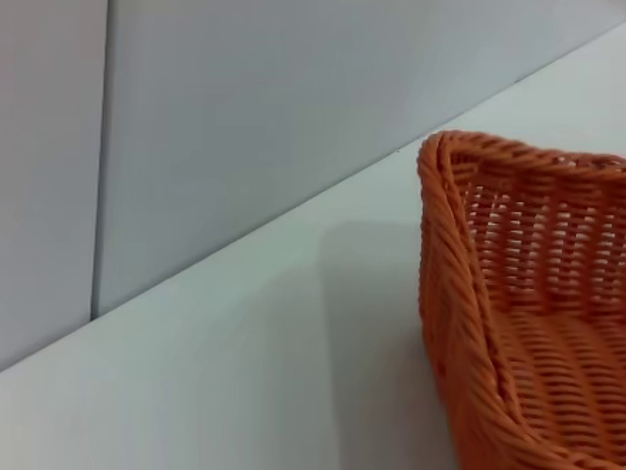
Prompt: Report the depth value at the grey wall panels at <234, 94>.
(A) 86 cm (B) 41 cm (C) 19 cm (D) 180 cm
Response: B

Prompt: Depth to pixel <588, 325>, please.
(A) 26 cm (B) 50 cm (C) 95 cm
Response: B

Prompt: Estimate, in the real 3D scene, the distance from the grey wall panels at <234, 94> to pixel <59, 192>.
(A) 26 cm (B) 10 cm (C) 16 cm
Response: B

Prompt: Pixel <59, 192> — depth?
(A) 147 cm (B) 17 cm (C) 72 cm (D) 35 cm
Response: D

